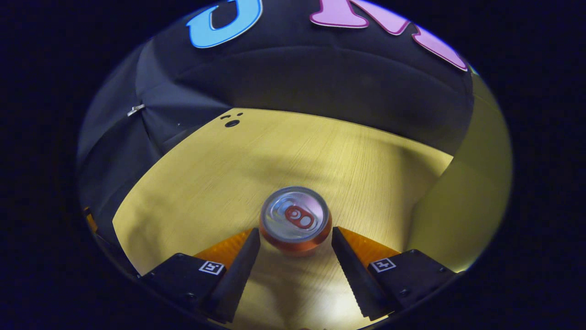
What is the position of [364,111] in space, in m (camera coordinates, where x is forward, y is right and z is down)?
(0.331, 0.186, -0.173)

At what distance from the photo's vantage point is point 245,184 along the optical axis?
0.264 metres

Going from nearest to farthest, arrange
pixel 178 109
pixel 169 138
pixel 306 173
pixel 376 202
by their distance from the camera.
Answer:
pixel 376 202 → pixel 306 173 → pixel 178 109 → pixel 169 138

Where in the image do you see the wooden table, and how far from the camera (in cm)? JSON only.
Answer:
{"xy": [197, 191], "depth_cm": 25.6}

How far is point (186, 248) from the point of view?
0.167 m

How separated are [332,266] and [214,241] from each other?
0.594 ft

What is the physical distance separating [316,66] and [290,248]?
38.3cm

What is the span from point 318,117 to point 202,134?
0.396 meters

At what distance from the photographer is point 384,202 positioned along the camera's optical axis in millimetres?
211

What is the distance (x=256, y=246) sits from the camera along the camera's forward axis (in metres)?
0.131

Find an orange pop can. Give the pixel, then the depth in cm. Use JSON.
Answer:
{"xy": [295, 219], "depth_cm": 9.8}

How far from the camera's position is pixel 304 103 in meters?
0.403

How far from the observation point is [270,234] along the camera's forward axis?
0.091 metres

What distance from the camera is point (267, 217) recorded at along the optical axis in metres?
0.100

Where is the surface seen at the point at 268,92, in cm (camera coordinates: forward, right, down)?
(41.0, -8.1, -27.7)

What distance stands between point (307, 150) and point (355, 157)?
0.347 ft

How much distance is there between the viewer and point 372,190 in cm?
23.1

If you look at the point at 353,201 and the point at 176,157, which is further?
the point at 176,157
